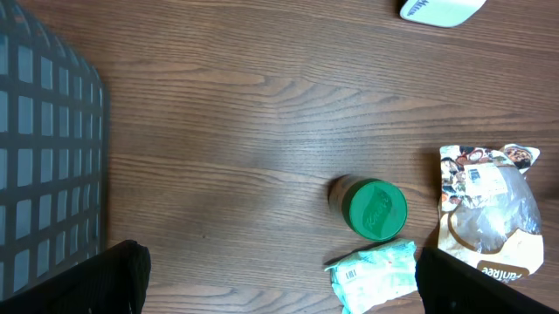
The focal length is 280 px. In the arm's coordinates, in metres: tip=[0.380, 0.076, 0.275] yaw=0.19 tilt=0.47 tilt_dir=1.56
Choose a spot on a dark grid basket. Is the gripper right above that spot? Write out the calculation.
Dark grid basket: at (53, 92)
Spot straight below the gripper: (258, 183)
Error right in the picture ~ -0.165 m
Error up in the picture ~ 0.085 m
Picture right, in the arm's axes = (cos(yaw), sin(yaw)) = (cos(0.19), sin(0.19)) = (0.982, 0.189)
Picture up, in the arm's axes = (-sin(yaw), cos(yaw)) = (-0.189, 0.982)
Move = error right * picture right + error up * picture up = -0.165 * (0.982, 0.189) + 0.085 * (-0.189, 0.982) = (-0.178, 0.052) m
Goal = tip + move = (0.380, 0.076) + (-0.178, 0.052) = (0.202, 0.128) m
Distance to move = sqrt((-0.178)**2 + 0.052**2) = 0.185 m
Lined up (within 0.02 m)? 0.185 >= 0.02, so no
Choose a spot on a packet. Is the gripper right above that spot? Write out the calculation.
Packet: at (490, 235)
Spot straight below the gripper: (258, 183)
Error right in the picture ~ 0.291 m
Error up in the picture ~ -0.061 m
Picture right, in the arm's axes = (cos(yaw), sin(yaw)) = (cos(0.19), sin(0.19)) = (0.982, 0.189)
Picture up, in the arm's axes = (-sin(yaw), cos(yaw)) = (-0.189, 0.982)
Move = error right * picture right + error up * picture up = 0.291 * (0.982, 0.189) + (-0.061) * (-0.189, 0.982) = (0.297, -0.005) m
Goal = tip + move = (0.380, 0.076) + (0.297, -0.005) = (0.677, 0.071) m
Distance to move = sqrt(0.297**2 + (-0.005)**2) = 0.297 m
Lined up (within 0.02 m)? 0.297 >= 0.02, so no
